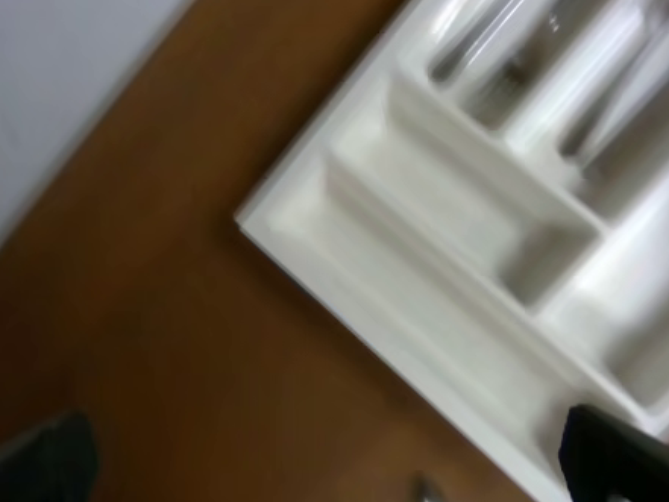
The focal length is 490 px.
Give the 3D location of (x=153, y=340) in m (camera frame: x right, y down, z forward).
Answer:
(-0.178, 0.089, 0.484)

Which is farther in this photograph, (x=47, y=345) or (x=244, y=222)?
(x=47, y=345)

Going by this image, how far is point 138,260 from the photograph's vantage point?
49.1 centimetres

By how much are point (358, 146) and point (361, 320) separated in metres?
0.147

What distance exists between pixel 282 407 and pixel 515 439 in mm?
201

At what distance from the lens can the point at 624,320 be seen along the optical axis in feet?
1.260

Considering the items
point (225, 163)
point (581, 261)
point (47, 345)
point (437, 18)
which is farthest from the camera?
point (47, 345)

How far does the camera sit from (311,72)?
454 mm

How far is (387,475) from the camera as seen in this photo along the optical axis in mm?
423

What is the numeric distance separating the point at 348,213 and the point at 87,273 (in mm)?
281

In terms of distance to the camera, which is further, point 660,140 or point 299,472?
point 299,472

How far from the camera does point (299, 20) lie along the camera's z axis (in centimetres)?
45.9

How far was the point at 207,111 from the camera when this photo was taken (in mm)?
478

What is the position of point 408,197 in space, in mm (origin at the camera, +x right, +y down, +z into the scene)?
(64, -45, 425)

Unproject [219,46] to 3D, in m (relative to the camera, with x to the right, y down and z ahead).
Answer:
(-0.112, -0.198, 0.477)

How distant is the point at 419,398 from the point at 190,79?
0.369 metres

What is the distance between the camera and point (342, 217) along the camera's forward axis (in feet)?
1.444

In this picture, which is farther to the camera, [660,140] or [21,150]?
[21,150]

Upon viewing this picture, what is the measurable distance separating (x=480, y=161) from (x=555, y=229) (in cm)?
8.1

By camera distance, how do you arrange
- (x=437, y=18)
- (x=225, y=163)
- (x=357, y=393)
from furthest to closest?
(x=225, y=163), (x=357, y=393), (x=437, y=18)

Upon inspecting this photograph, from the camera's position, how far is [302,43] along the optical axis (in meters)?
0.457

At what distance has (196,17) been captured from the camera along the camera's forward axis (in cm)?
48.5

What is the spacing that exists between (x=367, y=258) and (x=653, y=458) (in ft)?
1.195
